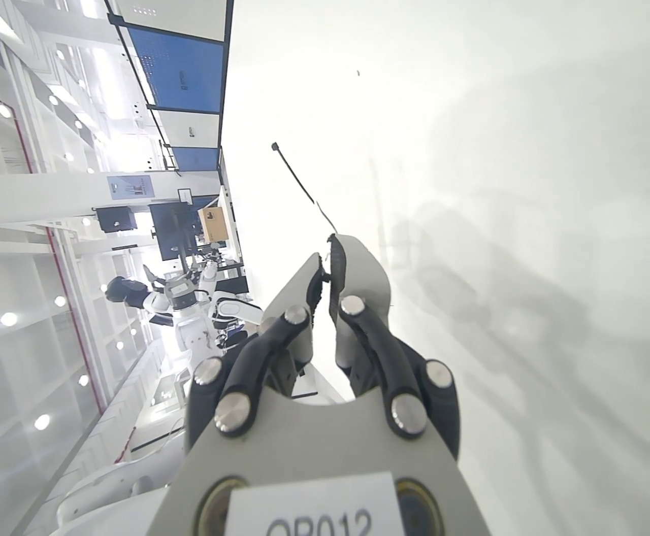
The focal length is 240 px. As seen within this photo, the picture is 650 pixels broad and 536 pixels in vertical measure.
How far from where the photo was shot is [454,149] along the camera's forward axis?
0.10 meters

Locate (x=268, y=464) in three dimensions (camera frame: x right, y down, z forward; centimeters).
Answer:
(-1.3, 4.6, 5.0)

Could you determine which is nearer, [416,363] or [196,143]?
[416,363]

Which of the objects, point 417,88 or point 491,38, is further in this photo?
point 417,88

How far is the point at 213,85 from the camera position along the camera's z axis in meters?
2.94

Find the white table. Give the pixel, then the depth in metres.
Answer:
(508, 101), 0.083 metres

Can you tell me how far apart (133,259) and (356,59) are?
630.7cm

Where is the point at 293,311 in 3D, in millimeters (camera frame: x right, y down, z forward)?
(-13, 20, 87)

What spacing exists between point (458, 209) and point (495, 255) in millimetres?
26

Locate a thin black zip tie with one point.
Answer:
[275,146]

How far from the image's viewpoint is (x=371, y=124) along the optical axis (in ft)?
0.47

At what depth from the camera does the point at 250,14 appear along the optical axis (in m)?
0.29

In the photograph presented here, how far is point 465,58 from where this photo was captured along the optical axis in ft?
0.30

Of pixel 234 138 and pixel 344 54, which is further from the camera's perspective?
pixel 234 138

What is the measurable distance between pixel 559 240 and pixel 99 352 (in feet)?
20.87

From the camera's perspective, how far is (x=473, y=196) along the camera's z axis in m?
0.10

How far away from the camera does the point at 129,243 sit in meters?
4.49

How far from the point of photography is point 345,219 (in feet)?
0.63

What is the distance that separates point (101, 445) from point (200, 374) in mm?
5913
